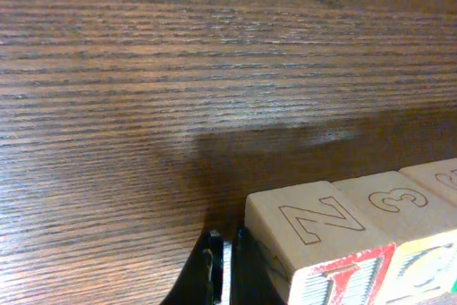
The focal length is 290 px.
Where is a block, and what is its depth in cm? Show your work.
Location: (328, 249)
Edges: (259, 244), (392, 242)
Span in the image = sqrt((392 - 259)**2 + (244 - 242)**2) = 133 px
True span ~ 3.4 cm
Depth = focal length * true span / span in the image = 290 * 3.4 / 133 = 7.4 cm
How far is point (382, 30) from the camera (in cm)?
8.0
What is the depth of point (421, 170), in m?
0.104
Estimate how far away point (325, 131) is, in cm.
9.0
